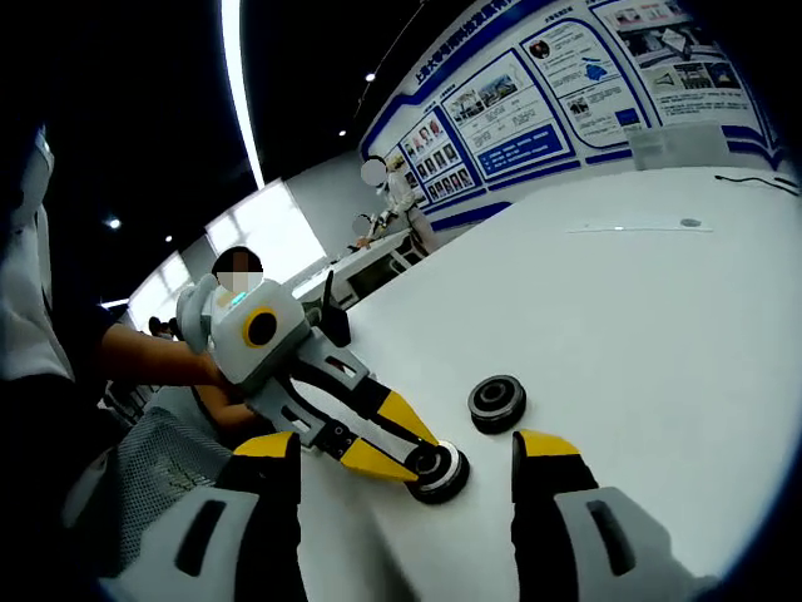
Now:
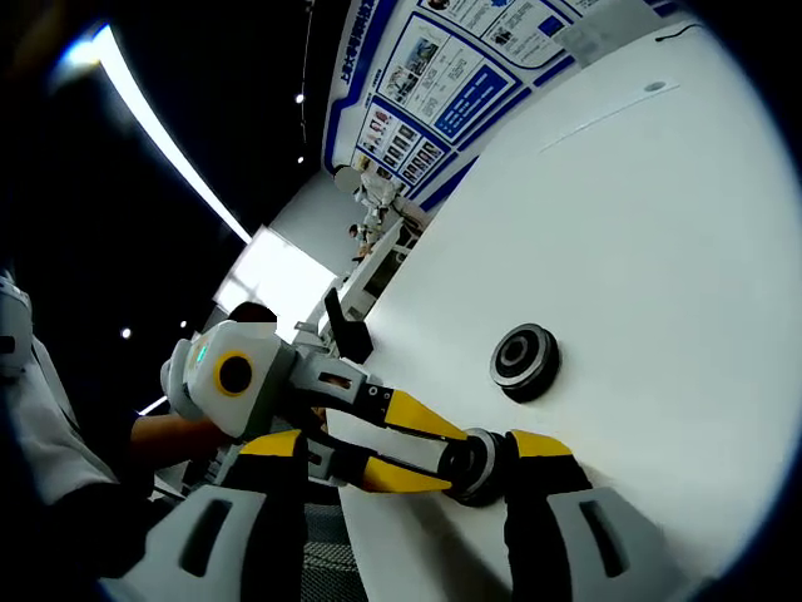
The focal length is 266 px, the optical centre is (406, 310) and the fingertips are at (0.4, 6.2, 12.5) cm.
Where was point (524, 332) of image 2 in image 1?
[505, 381]
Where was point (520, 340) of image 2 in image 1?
[500, 386]
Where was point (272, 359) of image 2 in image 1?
[293, 327]
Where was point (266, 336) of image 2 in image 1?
[295, 305]
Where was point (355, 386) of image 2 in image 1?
[358, 377]
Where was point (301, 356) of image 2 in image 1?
[314, 335]
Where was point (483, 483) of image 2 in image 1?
[443, 483]
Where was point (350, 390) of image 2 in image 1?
[352, 379]
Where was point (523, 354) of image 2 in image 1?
[499, 397]
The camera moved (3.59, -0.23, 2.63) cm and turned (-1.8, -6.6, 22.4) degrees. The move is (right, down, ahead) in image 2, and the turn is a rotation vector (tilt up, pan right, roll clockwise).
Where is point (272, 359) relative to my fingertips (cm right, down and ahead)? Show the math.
Same point in image 1: (293, 327)
Lens distortion: too large to triangulate
Depth by eye ~ 14.5 cm
Right of the camera ~ -8.1 cm
Down from the camera ~ 2.9 cm
Offset = (right, down, depth) - fingertips = (-8.1, 2.9, 14.5) - (0.4, 6.2, 12.5) = (-8.5, -3.3, 2.0) cm
Would closing now pinch that exact spot? no
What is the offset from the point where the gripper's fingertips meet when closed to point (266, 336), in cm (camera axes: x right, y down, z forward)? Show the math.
Same point in image 1: (295, 305)
Lens distortion: too large to triangulate
Depth by eye ~ 14.5 cm
Right of the camera ~ -8.5 cm
Down from the camera ~ 1.6 cm
Offset = (right, down, depth) - fingertips = (-8.5, 1.6, 14.5) - (0.4, 6.2, 12.5) = (-8.9, -4.6, 2.0) cm
Would closing now pinch that exact spot? no
